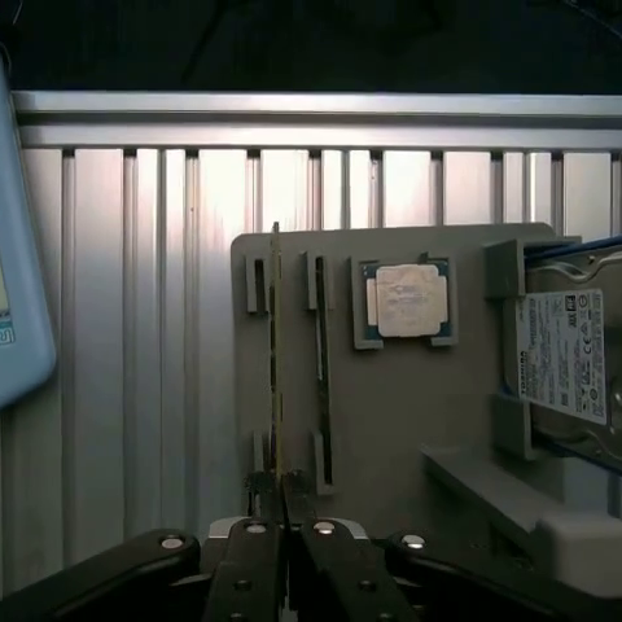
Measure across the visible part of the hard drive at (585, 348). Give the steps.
Physical size ≈ 10.4 cm
Edge pixels: (585, 244), (585, 456)
Apparent size = 456 − 244 = 212 px
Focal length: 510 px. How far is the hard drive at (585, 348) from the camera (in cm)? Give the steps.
Distance = focal length × physical size / apparent size = 510 × 10.4 / 212 = 25.0 cm
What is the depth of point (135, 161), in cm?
33.5
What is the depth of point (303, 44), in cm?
115.1
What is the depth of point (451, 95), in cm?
33.2
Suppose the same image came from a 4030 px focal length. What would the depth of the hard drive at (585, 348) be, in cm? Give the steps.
Distance = focal length × physical size / apparent size = 4030 × 10.4 / 212 = 197.7 cm
